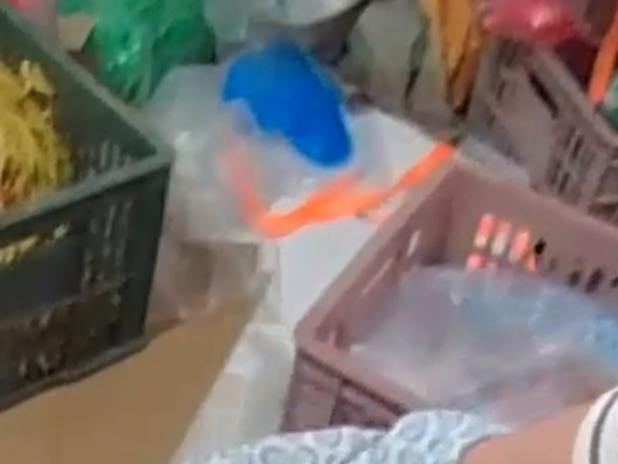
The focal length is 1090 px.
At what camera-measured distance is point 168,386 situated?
3.590 ft

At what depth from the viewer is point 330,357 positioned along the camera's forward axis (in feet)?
2.727

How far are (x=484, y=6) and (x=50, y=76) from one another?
1.919 ft

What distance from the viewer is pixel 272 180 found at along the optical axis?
133.1 cm

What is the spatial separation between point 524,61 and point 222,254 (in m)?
0.456

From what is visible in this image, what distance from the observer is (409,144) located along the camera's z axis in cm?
141.2

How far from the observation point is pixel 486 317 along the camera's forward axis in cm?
100.7

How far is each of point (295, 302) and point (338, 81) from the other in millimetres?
314

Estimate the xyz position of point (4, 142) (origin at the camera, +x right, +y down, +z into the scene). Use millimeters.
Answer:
(-282, -83, 992)

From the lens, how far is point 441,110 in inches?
54.09

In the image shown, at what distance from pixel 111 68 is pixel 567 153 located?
53.3cm

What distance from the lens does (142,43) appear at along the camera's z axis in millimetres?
1282

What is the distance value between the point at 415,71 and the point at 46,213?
653 mm

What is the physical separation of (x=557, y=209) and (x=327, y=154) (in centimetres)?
43.2

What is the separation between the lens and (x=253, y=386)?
109.9cm

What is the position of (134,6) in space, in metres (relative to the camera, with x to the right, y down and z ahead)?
(-0.220, -0.286, 1.352)

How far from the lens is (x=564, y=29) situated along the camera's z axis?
3.985ft

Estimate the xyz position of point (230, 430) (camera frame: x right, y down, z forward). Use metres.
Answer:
(-0.077, 0.193, 1.069)
